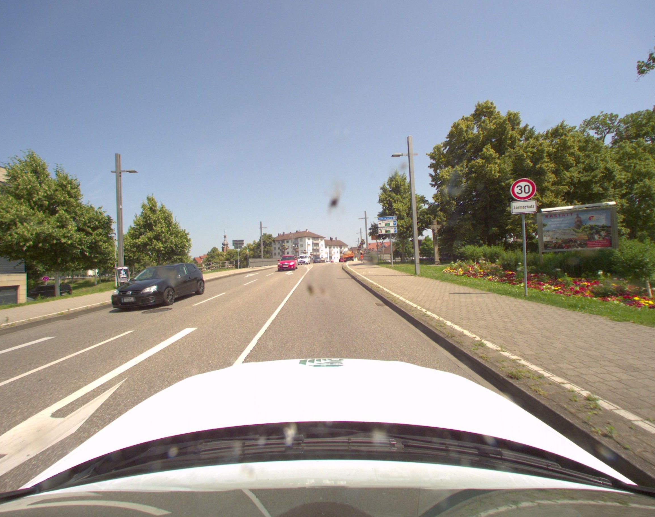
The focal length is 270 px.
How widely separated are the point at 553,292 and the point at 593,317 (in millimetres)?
3033

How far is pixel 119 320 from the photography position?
7.39 metres

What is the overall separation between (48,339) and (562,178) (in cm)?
3301

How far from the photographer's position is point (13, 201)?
1267cm

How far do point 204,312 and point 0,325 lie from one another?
505cm

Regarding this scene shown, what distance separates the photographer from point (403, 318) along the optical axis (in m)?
6.64

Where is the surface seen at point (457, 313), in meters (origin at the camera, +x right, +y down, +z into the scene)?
(2.87, 1.21, 6.22)

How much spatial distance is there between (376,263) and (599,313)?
23.8 metres

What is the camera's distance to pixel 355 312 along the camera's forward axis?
7.37 meters

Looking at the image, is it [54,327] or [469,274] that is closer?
[54,327]

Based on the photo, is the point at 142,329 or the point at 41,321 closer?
the point at 142,329

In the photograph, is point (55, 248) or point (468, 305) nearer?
point (468, 305)

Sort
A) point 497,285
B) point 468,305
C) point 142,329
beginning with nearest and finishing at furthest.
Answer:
point 142,329
point 468,305
point 497,285

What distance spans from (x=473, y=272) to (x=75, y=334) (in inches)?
612

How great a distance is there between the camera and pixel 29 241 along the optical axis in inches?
472

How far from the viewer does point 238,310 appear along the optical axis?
7808 mm

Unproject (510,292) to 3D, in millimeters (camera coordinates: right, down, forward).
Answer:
(5373, 981, 8296)

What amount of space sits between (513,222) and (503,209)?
459 cm

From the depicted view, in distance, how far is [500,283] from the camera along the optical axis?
10.2 metres

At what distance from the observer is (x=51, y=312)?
28.5ft

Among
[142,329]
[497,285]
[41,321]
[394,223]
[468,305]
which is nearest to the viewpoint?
[142,329]

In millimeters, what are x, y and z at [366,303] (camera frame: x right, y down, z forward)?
(1195, 1386, 8689)

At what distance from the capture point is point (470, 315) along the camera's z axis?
6026 millimetres
